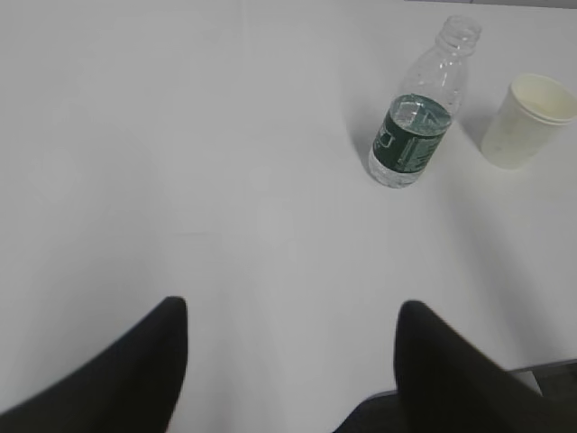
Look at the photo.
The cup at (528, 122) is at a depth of 0.45 meters.
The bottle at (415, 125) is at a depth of 0.39 meters.
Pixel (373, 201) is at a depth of 0.44 meters.
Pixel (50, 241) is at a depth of 0.36 meters.
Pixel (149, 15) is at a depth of 0.57 meters.
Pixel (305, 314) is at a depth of 0.36 meters.
